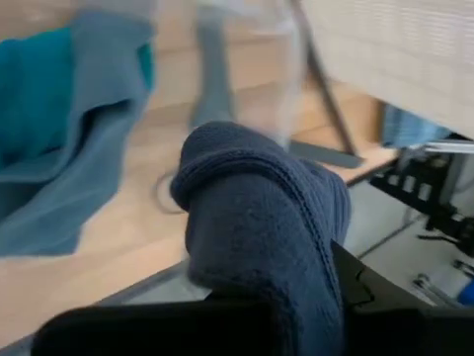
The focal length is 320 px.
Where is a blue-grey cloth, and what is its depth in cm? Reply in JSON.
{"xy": [35, 202], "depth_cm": 20.0}
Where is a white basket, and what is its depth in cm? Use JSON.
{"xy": [449, 57], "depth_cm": 21.6}
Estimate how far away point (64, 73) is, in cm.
20.8
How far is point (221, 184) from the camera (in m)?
0.082
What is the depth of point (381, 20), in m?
0.242
